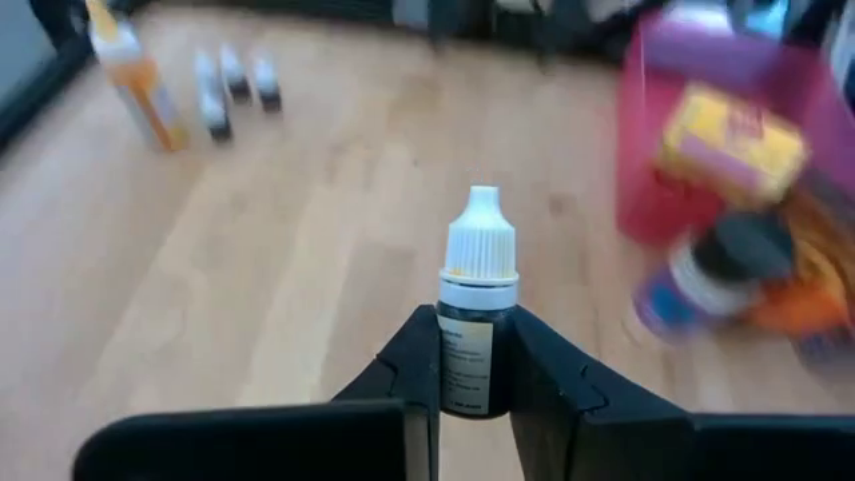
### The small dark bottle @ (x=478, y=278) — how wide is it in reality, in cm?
About 1.6cm.

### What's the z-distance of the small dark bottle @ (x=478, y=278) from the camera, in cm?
Roughly 8.8cm from the viewpoint.

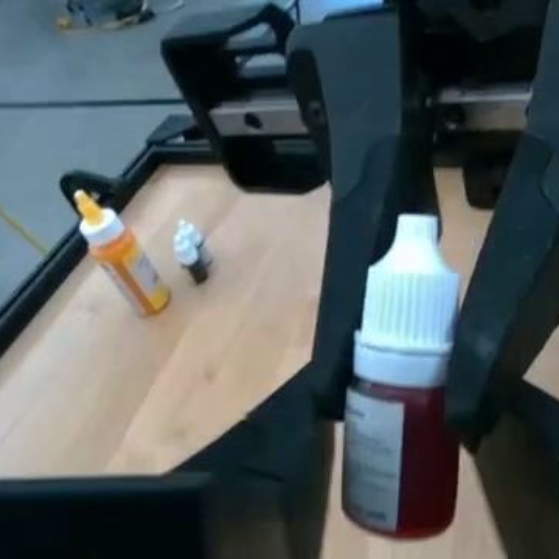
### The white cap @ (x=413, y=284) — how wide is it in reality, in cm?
About 1.3cm.

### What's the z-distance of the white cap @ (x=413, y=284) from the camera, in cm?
Roughly 7.0cm from the viewpoint.

